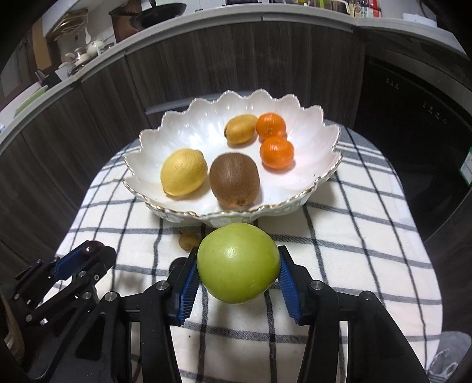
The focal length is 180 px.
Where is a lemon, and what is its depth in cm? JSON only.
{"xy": [183, 171], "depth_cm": 19.6}
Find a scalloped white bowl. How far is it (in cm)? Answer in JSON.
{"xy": [189, 127], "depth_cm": 30.1}
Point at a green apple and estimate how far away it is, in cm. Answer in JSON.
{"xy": [238, 263], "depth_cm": 8.5}
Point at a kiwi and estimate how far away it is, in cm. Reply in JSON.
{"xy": [234, 179], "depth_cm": 18.0}
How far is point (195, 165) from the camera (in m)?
0.202
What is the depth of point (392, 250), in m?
0.150
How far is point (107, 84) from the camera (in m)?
0.576
